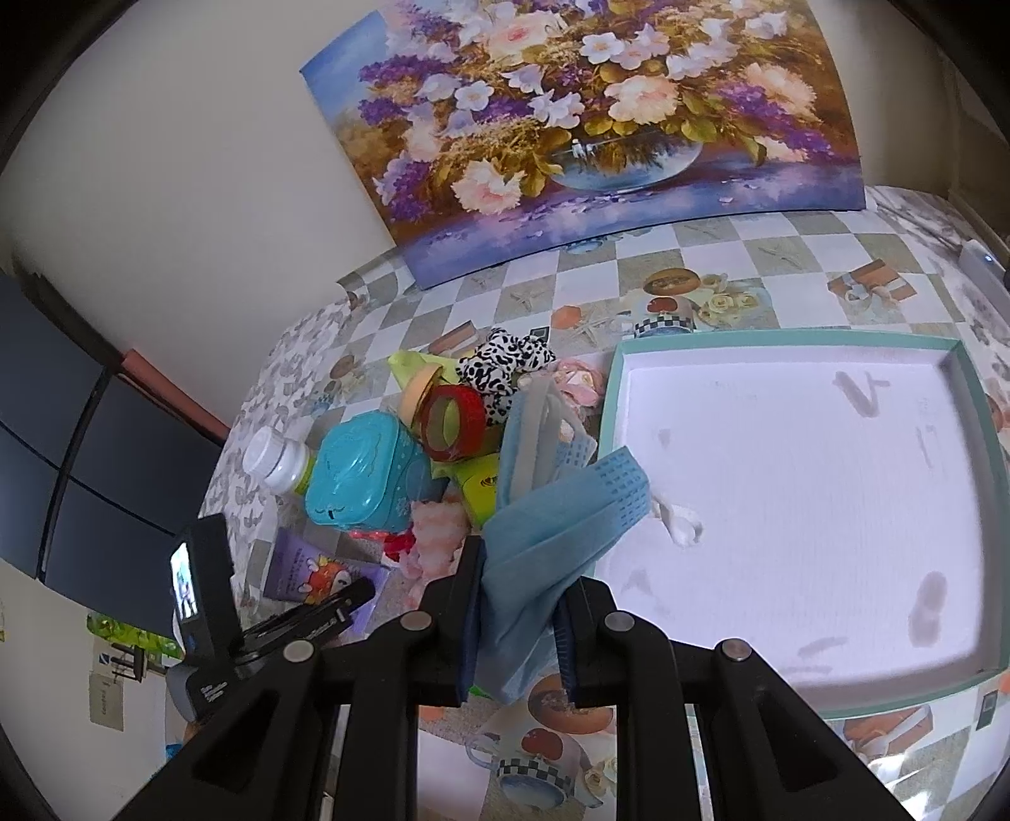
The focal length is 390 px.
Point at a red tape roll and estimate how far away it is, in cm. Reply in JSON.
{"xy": [468, 400], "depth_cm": 25.2}
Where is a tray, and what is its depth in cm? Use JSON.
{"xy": [839, 472], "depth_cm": 17.6}
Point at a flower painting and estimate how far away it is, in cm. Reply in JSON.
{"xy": [499, 132], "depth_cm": 32.1}
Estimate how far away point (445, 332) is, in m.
0.423
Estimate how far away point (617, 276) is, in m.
0.343
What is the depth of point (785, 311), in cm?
24.1
